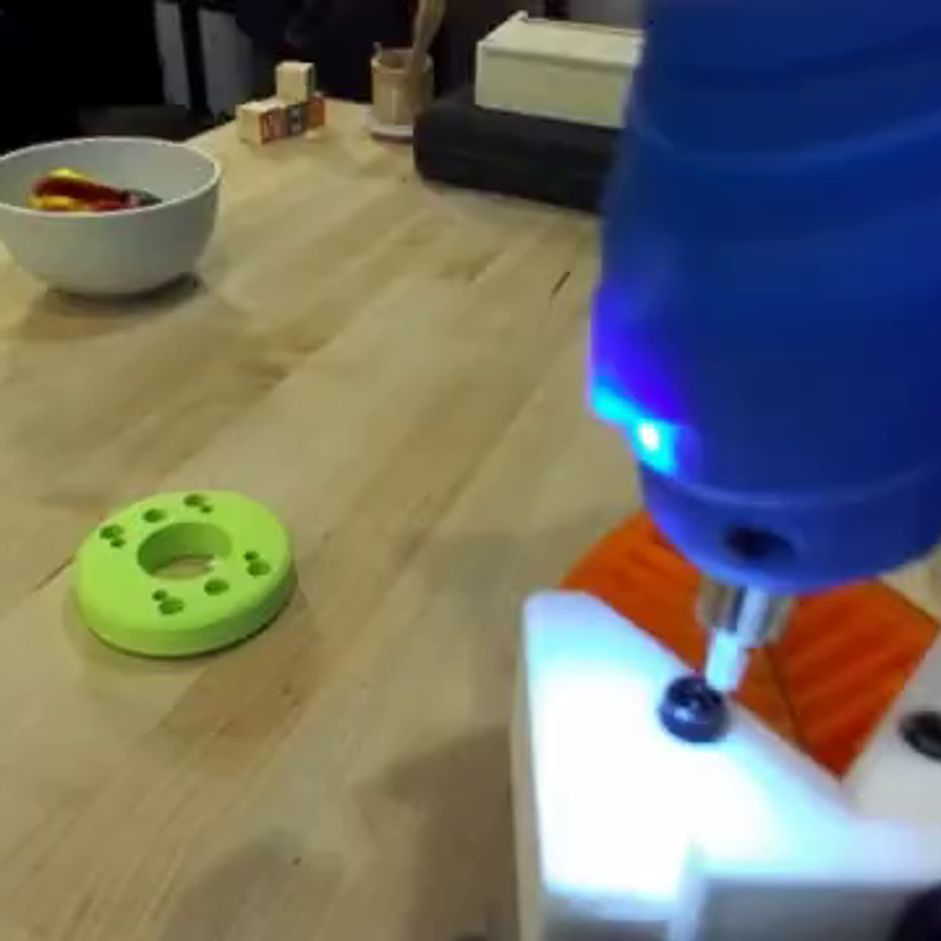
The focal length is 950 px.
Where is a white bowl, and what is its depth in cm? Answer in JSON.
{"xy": [100, 252], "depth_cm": 57.6}
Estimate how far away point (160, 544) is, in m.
0.411
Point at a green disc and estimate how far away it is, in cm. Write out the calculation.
Position in the image: (181, 563)
Endpoints: (77, 573), (294, 573)
Span in the image = 294 − 77 = 217 px
Physical span ≈ 8.6 cm
Distance = focal length × physical span ÷ span in the image = 950 × 8.6 ÷ 217 = 37.6 cm
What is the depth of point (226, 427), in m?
0.513
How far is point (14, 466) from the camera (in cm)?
47.5
